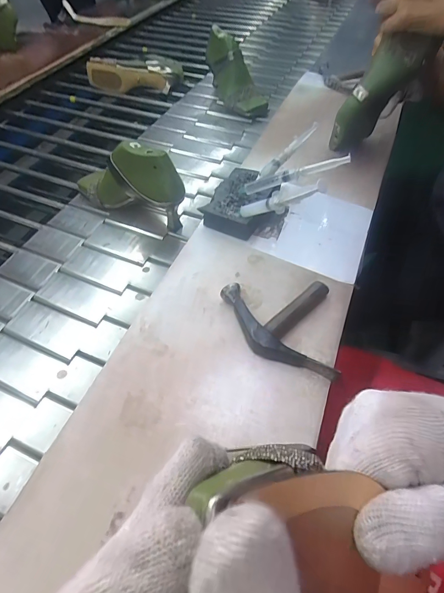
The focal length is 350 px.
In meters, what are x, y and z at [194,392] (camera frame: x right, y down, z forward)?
(-0.031, 0.108, 0.391)

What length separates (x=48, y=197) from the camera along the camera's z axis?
27.89 inches

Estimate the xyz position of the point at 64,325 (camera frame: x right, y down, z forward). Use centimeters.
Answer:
(-23.2, 4.3, 51.1)

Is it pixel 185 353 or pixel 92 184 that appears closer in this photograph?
pixel 185 353

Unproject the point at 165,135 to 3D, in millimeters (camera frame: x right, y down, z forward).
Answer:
(-136, -385, 828)

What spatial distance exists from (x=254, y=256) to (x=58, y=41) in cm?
116.7

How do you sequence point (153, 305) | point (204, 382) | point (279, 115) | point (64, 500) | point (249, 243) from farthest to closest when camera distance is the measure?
point (279, 115) > point (249, 243) > point (153, 305) > point (204, 382) > point (64, 500)

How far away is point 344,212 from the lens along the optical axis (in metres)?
0.561

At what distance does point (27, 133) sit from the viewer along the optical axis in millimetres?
873

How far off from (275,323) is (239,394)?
9.3 centimetres

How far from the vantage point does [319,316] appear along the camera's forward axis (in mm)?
447

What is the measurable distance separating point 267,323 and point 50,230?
17.65 inches

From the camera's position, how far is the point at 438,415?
0.169 m

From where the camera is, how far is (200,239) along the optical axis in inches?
20.81

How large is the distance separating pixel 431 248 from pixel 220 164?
48.5cm

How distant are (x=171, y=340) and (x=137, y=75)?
0.844m

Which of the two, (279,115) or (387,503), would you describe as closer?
(387,503)

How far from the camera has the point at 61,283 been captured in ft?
1.839

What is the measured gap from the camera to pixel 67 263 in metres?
0.586

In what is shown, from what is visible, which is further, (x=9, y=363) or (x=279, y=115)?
(x=279, y=115)

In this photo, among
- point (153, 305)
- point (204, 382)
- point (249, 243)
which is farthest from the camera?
point (249, 243)

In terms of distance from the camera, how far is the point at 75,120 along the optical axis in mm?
930

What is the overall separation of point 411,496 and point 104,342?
0.421 metres
